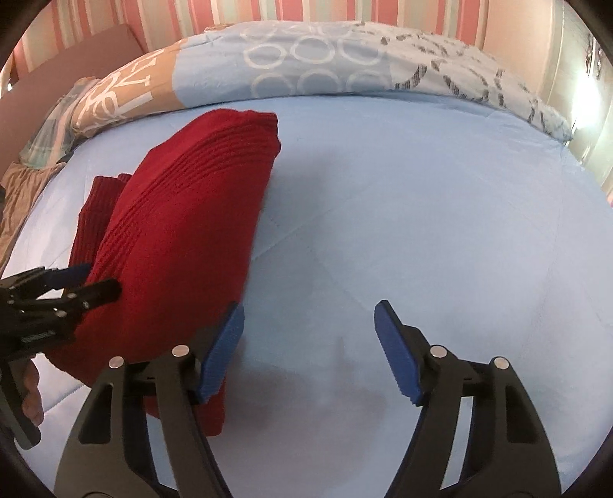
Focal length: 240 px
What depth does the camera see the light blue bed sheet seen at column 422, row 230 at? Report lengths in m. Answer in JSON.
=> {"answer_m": 0.222}
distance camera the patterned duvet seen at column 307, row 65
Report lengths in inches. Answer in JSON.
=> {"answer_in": 15.0}
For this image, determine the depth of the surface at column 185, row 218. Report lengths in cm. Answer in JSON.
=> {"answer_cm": 15.2}
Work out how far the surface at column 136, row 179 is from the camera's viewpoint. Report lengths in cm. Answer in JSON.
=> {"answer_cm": 19.0}
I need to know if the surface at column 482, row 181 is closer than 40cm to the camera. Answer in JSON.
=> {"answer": true}
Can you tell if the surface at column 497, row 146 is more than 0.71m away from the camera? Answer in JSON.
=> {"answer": false}
